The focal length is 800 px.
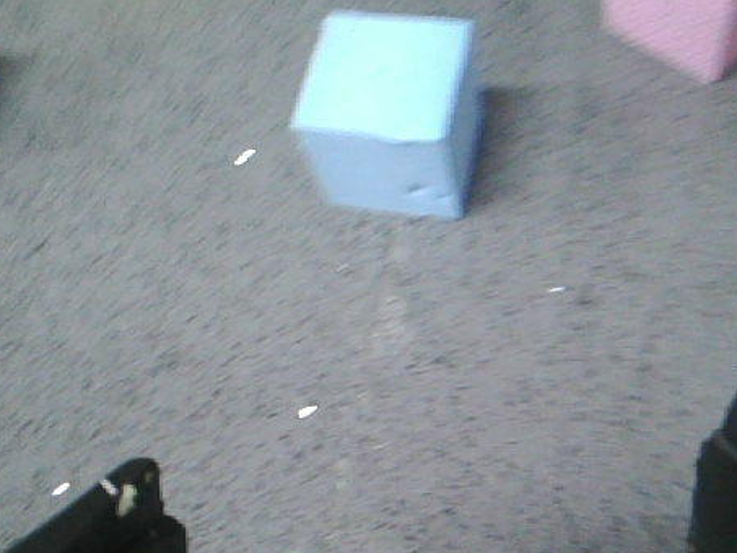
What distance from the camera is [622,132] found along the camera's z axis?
353 mm

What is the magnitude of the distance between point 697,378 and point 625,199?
0.083 meters

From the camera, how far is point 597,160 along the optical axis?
0.349m

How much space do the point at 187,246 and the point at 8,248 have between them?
3.49 inches

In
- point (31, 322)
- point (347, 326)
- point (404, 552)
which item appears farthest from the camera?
point (31, 322)

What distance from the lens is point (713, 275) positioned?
31.3 cm

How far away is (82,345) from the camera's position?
0.357 metres

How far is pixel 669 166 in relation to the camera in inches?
13.40

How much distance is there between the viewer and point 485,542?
0.285 meters

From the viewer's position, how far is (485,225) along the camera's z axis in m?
0.345

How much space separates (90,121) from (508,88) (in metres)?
0.210

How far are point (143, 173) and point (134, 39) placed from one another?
9.0 centimetres

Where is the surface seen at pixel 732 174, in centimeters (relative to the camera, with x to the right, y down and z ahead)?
(15.4, -4.3, 33.2)

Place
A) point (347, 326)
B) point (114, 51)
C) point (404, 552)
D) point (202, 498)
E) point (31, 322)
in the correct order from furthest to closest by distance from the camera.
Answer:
point (114, 51), point (31, 322), point (347, 326), point (202, 498), point (404, 552)

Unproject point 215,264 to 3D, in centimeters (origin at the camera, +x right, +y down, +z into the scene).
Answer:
(-6.8, -0.5, 36.2)

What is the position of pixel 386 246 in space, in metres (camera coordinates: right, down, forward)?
(0.008, -0.013, 0.350)

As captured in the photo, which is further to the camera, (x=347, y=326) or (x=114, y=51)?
(x=114, y=51)

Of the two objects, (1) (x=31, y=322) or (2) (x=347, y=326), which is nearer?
(2) (x=347, y=326)

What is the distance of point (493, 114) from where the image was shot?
37.2 cm

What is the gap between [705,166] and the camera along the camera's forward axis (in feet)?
1.104

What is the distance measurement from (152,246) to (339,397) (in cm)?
11.8

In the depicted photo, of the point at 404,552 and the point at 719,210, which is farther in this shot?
the point at 719,210

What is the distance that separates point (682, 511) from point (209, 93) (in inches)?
11.44
